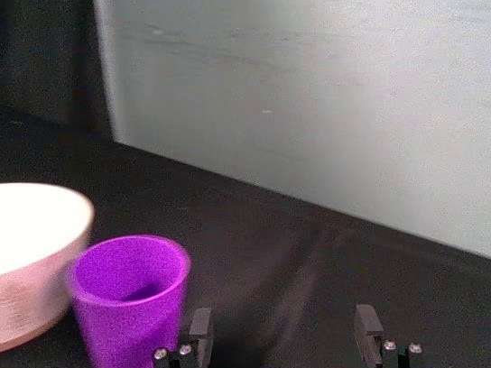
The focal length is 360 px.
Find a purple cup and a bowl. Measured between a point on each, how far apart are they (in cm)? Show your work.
Purple cup: pixel (126, 281), depth: about 24.0 cm
Bowl: pixel (30, 227), depth: about 29.8 cm
Difference across the image: about 10.8 cm
Depth difference = 29.8 - 24.0 = 5.8 cm
Total distance = sqrt(difference across the image^2 + depth difference^2) = sqrt(10.8^2 + 5.8^2) = 12.3 cm
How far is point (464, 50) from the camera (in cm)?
59.2
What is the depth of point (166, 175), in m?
0.522
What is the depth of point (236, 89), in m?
0.814
